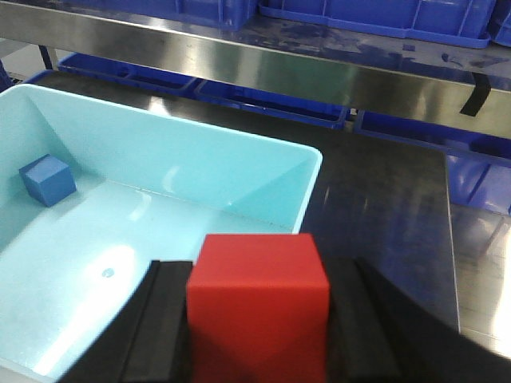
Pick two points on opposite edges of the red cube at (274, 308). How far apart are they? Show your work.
Actual size ≈ 3.3 cm
Edges: (187, 308), (329, 308)
Apparent size = 329 - 187 = 142 px
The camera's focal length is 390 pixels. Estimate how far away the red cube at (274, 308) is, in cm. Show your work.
Depth = focal length * actual size / apparent size = 390 * 3.3 / 142 = 9.1 cm
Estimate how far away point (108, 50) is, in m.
0.577
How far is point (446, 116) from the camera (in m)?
0.500
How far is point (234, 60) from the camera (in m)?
0.537
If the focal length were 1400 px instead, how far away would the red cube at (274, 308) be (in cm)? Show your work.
Depth = focal length * actual size / apparent size = 1400 * 3.3 / 142 = 32.5 cm
